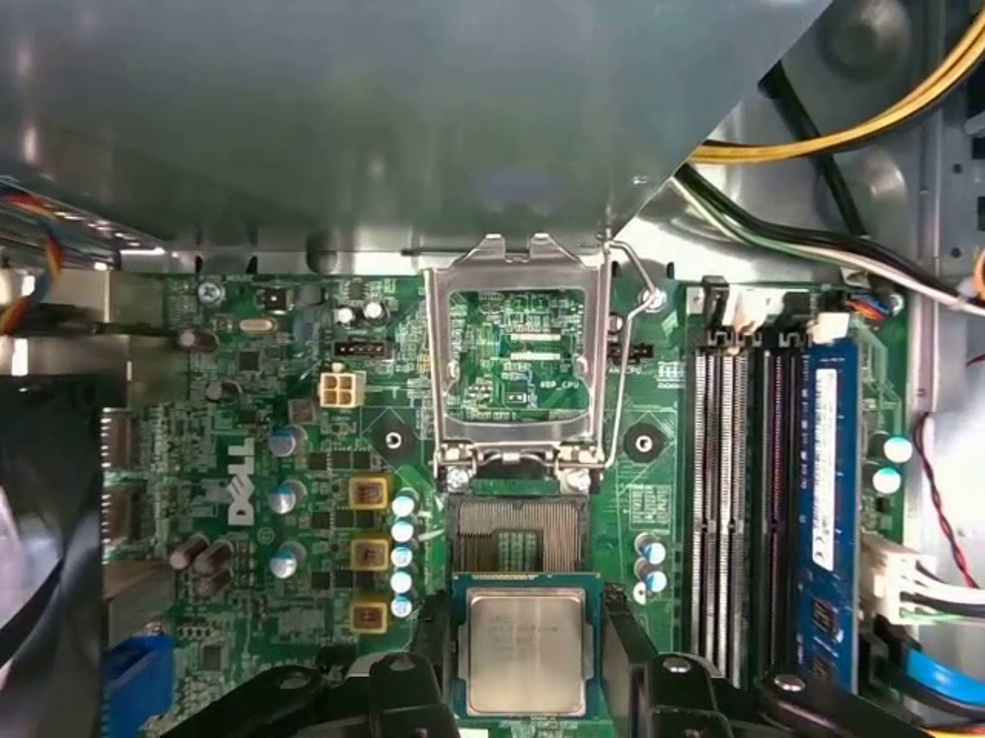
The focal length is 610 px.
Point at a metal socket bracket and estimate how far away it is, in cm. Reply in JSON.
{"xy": [570, 442], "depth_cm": 18.2}
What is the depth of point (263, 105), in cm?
8.5
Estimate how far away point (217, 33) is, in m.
0.066
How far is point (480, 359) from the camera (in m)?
0.185
